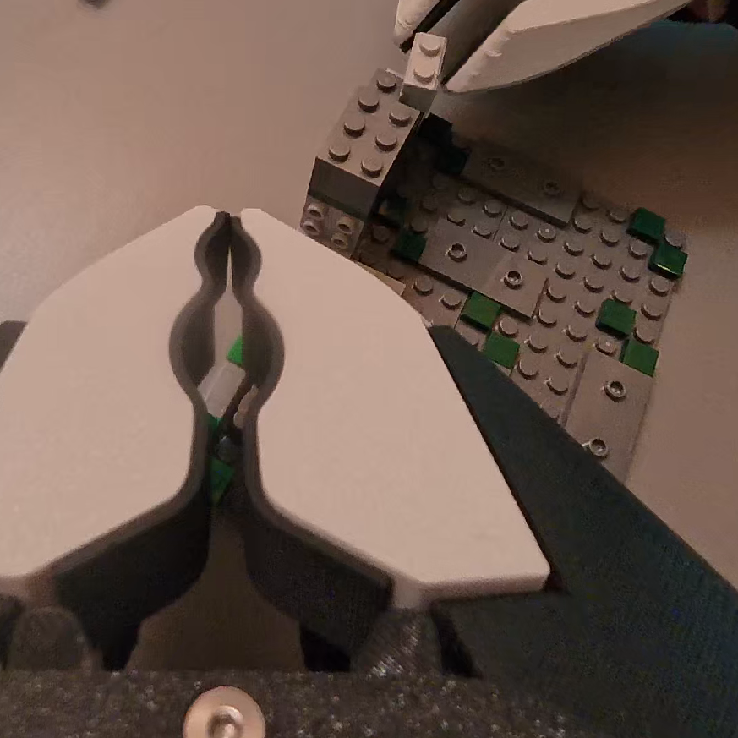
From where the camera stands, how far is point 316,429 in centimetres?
8.1

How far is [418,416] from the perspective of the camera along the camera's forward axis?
8.6 centimetres

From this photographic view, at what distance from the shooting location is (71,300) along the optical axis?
0.302ft

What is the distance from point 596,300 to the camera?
7.82 inches

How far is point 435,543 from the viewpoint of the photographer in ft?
0.24

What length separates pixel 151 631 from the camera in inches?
6.03

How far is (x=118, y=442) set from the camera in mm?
75

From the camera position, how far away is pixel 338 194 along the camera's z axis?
0.526ft

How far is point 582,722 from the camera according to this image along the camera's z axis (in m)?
0.06
